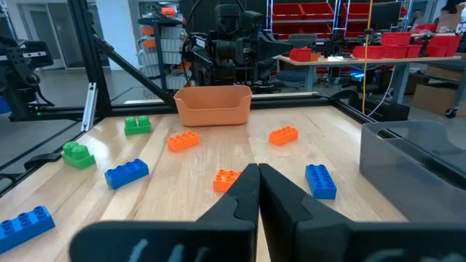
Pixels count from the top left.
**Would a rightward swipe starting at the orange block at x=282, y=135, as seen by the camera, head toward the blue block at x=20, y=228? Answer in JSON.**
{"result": "no"}

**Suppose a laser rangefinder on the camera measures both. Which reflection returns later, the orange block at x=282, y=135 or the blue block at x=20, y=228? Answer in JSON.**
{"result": "the orange block"}

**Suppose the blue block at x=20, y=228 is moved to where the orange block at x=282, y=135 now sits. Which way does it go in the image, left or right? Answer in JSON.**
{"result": "right"}

